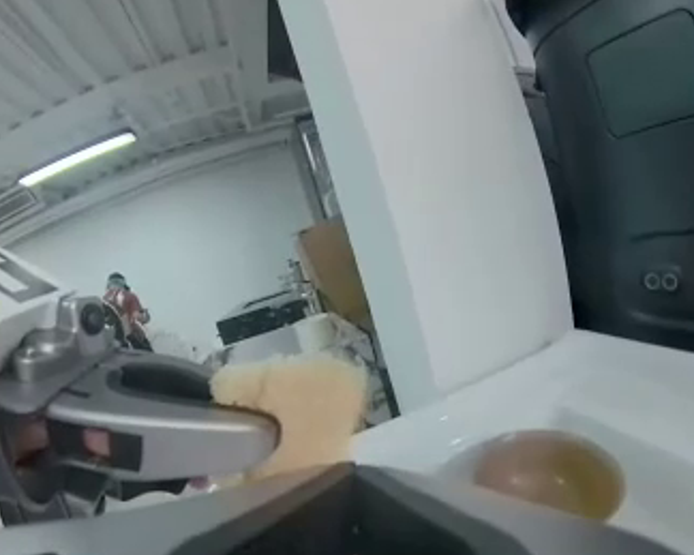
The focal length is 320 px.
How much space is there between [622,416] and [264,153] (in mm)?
4078

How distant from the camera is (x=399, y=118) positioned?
13.70 inches

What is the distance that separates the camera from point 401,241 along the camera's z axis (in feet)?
1.15

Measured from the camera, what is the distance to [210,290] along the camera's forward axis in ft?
12.05

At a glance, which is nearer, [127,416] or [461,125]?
[127,416]

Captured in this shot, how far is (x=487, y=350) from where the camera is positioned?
1.235ft

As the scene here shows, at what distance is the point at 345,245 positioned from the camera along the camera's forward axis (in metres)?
1.46

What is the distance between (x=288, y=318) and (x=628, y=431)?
4.561ft

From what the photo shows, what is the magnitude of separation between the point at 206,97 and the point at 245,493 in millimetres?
3639

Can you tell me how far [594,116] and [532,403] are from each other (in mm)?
386

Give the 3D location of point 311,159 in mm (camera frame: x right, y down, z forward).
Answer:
(-259, -859, 2311)

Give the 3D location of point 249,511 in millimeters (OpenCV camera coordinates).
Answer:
(-26, 59, 69)

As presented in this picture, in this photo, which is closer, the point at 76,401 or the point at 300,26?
the point at 76,401

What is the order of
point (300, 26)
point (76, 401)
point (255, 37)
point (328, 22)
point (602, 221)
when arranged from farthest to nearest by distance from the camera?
point (255, 37)
point (300, 26)
point (602, 221)
point (328, 22)
point (76, 401)

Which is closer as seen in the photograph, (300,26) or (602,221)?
(602,221)

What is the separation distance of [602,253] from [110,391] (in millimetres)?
563

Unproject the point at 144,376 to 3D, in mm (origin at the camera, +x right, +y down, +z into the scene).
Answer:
(-115, 53, 161)

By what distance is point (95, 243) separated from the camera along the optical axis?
351.2 cm

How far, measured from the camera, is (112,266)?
3.54 meters

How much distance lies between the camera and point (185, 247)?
3656 mm

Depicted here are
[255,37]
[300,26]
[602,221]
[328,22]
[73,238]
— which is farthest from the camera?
[73,238]

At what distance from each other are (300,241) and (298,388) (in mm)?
1371

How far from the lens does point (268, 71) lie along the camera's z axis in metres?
2.60
